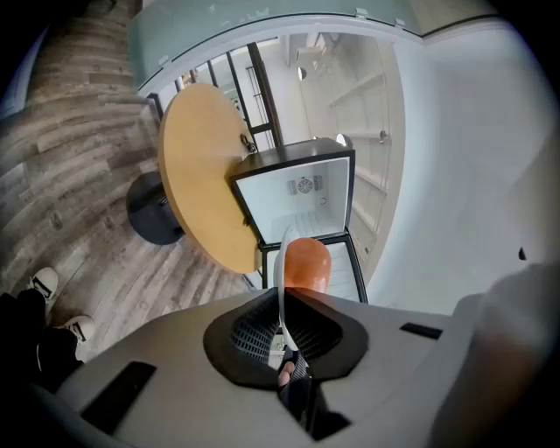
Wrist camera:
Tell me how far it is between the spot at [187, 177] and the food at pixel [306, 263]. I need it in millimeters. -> Roughly 342 mm in a straight line.
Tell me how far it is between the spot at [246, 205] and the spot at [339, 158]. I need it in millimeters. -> Roughly 397 mm in a straight line.
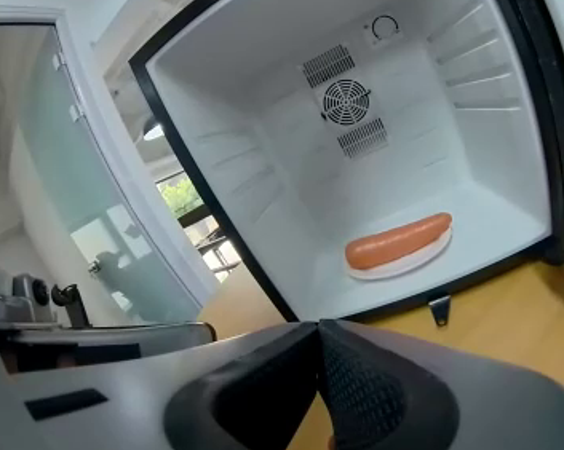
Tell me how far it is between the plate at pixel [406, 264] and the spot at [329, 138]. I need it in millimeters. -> Roughly 262 mm in a straight line.
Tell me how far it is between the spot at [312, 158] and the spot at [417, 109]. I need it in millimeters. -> Roughly 219 mm in a straight line.
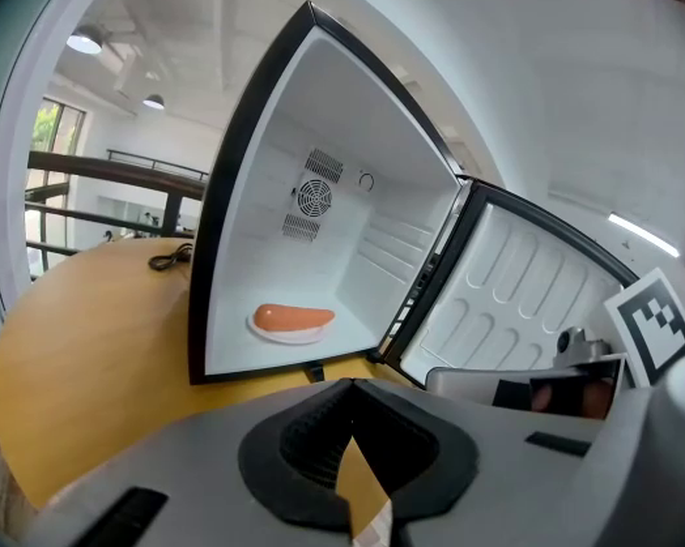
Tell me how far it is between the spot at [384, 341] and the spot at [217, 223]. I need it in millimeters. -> Roughly 431 mm in a straight line.
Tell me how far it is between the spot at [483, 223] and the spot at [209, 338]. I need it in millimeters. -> Roughly 478 mm in a straight line.
